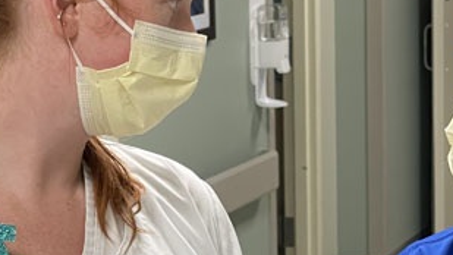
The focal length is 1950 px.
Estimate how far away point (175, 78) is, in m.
1.81
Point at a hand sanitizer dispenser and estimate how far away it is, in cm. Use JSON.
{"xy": [267, 44], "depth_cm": 422.4}
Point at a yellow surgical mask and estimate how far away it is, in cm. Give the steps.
Location: (140, 78)
Edges: (84, 125), (201, 34)
Apparent size = sqrt((201 - 84)**2 + (125 - 34)**2) = 148 px
Actual size ~ 13.3 cm
Depth = focal length * actual size / apparent size = 1950 * 13.3 / 148 = 175.2 cm
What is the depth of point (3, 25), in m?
1.67
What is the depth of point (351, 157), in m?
5.53
